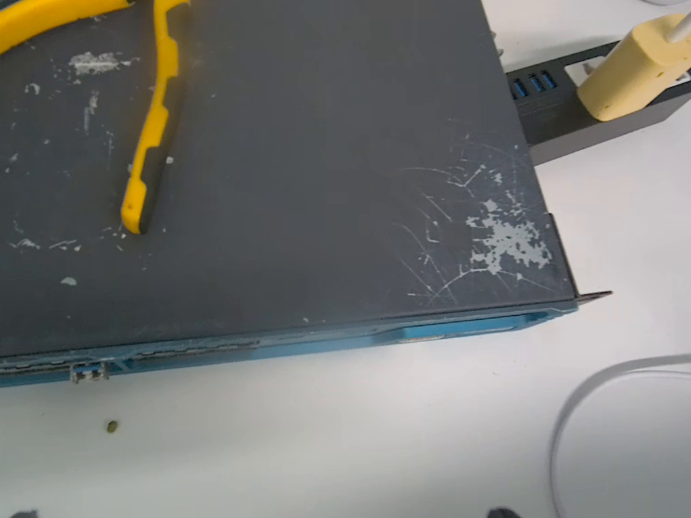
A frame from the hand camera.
Depth check: which is nearer the camera, the point at (x=176, y=506) or the point at (x=528, y=184)?
=> point at (x=176, y=506)
What's the camera's distance to the point at (x=519, y=433), in inches? Roughly is fine. Digits only.
=> 10
How much distance separates the camera from the point at (x=676, y=381), in inches? Roughly is fine. Digits only.
=> 11
How far away does the point at (x=541, y=220) sit from the point where this was shot, in inches? Roughly is fine. Digits only.
=> 10
What's the z-distance of the point at (x=645, y=86) from the camera, in inches? Roughly is fine. Digits only.
=> 11
Estimate how far from the lens the point at (x=431, y=155) is. Report lengths in inches. Roughly is fine. Digits only.
=> 10
